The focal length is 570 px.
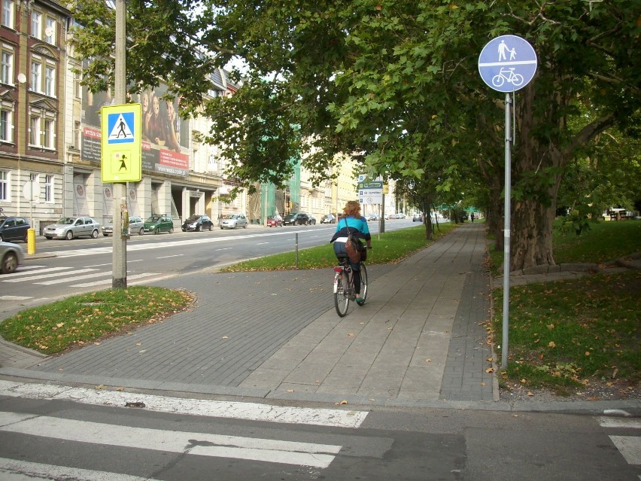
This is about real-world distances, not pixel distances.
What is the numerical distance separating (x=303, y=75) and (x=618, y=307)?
304 inches

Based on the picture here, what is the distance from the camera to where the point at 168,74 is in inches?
628

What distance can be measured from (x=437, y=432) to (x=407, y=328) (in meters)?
3.58

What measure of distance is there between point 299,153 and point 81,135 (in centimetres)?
2926

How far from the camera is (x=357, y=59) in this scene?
9.09 meters

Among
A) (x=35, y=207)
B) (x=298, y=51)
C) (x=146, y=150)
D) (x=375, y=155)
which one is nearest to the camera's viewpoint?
(x=375, y=155)

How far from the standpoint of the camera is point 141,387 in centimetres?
597

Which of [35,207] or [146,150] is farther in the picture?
[146,150]

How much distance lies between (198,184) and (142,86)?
47.5 m

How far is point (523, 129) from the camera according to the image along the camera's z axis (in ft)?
40.6

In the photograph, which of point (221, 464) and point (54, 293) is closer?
point (221, 464)

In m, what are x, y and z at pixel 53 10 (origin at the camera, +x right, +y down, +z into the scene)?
(-18.45, -15.88, 39.25)

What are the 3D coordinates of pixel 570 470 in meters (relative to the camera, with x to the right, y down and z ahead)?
(1.70, 1.56, 3.86)

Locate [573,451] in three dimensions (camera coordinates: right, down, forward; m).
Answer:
(1.88, 1.56, 4.22)

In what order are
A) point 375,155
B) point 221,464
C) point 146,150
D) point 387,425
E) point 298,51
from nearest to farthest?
point 221,464, point 387,425, point 375,155, point 298,51, point 146,150

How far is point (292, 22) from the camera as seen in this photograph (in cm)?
1295

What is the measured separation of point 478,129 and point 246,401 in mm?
9170

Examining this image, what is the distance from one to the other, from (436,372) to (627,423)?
6.43 feet

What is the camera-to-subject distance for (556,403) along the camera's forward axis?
5.31 m

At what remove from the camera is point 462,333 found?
784 centimetres

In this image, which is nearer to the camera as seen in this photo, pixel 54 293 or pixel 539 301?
pixel 539 301

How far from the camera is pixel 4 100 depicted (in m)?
36.0

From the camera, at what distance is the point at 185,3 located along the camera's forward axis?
599 inches
